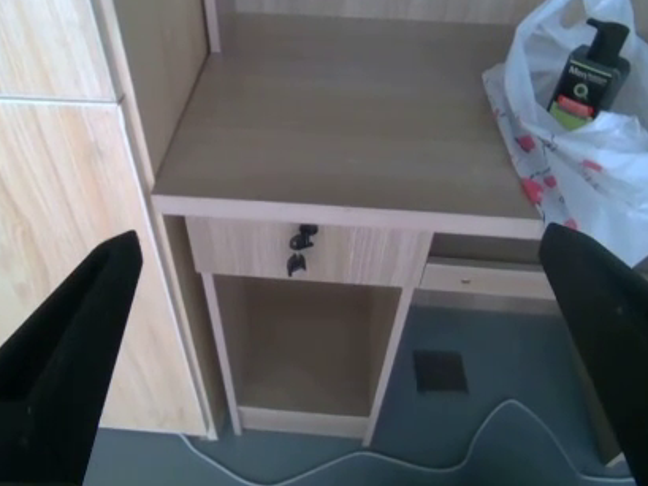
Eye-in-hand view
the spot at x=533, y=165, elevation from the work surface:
1.8 cm.
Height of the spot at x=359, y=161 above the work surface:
0.0 cm.
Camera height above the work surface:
39.8 cm.
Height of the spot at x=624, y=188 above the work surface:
7.3 cm.
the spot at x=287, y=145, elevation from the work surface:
0.0 cm.
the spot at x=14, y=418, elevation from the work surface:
32.2 cm.
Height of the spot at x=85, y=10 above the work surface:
19.5 cm.
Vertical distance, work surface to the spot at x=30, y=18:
18.7 cm.
